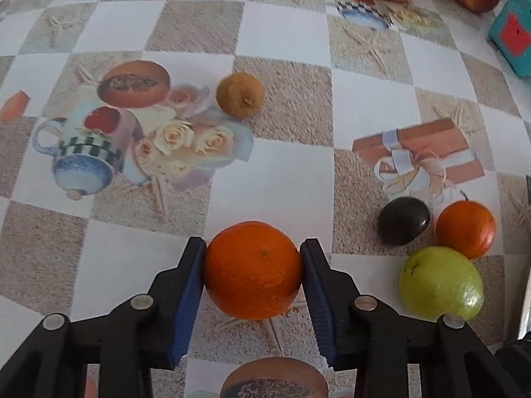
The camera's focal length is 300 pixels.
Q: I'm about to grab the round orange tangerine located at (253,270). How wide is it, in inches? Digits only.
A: 1.5
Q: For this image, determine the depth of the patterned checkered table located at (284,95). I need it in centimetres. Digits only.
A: 18.5
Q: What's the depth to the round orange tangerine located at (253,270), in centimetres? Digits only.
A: 10.7
